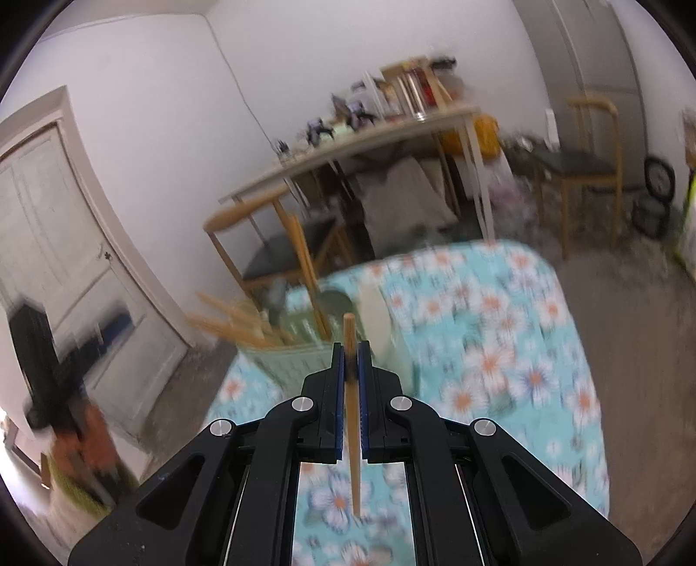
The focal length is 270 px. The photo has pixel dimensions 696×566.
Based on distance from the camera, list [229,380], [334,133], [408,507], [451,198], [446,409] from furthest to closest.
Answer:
[451,198]
[334,133]
[229,380]
[446,409]
[408,507]

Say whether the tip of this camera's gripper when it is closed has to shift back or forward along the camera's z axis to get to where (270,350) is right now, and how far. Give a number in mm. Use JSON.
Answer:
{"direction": "forward", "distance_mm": 130}

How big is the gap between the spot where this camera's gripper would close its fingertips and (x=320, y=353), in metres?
0.123

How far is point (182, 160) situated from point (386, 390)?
1976 mm

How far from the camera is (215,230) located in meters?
0.813

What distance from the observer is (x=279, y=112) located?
1967 mm

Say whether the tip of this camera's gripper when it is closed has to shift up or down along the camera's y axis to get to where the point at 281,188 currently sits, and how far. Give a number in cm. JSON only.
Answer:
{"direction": "up", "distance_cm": 34.2}

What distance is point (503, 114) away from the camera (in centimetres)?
151.8

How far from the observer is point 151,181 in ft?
3.885

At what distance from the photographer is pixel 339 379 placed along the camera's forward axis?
0.304 ft

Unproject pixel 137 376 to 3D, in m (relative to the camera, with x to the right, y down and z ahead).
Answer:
(-1.347, 0.557, 1.163)

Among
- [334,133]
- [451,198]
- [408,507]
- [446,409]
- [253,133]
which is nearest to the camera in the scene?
[408,507]

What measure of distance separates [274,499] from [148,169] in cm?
184.5

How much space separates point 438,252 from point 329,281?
22.0 cm

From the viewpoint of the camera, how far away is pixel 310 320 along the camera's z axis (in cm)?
30.2

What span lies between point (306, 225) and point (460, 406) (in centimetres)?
116.0

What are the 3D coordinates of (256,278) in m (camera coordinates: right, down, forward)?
(-0.401, -0.030, 1.027)

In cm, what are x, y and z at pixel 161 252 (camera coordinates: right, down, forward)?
(-114.4, -19.9, 125.8)

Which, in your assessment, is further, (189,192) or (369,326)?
(189,192)

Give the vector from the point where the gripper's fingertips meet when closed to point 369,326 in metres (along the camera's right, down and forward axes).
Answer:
(0.009, -0.005, 0.081)

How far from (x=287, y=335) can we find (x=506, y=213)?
152.0 cm

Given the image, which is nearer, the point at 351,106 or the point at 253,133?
the point at 351,106

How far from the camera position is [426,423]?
0.067m

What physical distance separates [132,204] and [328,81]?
5.649 ft

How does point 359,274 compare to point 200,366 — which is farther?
point 200,366

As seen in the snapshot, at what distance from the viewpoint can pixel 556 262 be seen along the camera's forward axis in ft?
3.177

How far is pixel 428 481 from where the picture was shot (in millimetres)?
47
